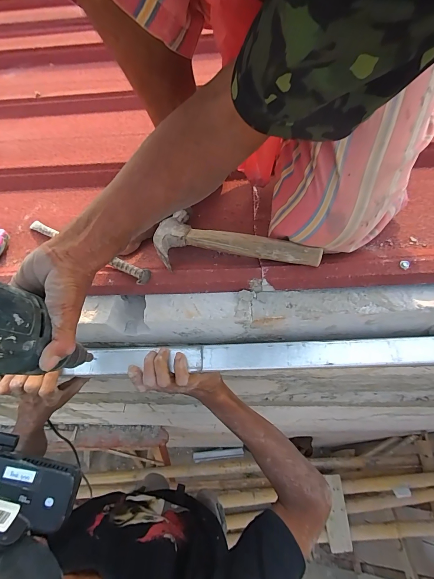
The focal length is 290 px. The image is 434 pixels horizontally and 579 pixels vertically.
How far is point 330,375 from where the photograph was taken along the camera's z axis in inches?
25.10

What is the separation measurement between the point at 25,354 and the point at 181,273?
205mm

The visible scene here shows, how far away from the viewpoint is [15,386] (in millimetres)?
397

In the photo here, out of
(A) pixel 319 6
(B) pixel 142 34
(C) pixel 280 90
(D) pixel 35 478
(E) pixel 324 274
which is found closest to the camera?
(A) pixel 319 6

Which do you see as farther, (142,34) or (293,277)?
(293,277)

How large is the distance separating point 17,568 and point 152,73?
1.588ft

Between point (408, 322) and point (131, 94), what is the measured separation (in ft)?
2.432

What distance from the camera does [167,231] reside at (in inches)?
16.80

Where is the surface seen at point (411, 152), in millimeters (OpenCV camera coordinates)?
(224, -157, 335)

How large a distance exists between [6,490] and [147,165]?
32.4cm

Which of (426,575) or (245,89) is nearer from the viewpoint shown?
(245,89)

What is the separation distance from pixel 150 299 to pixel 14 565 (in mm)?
281

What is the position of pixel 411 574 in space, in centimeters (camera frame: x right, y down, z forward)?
(125.7, 184.0, 188.2)

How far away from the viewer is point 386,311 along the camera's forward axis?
0.381m

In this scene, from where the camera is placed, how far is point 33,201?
53.7cm

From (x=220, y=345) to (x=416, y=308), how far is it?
0.265 meters

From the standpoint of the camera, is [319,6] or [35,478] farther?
[35,478]

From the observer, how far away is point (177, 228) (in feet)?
1.419

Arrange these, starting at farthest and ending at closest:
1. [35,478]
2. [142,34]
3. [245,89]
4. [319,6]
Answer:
1. [142,34]
2. [35,478]
3. [245,89]
4. [319,6]

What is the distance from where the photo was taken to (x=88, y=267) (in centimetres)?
31.6

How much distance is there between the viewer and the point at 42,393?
404mm

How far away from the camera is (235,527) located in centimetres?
148.6

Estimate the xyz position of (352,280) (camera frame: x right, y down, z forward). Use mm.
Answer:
(181, -12, 387)
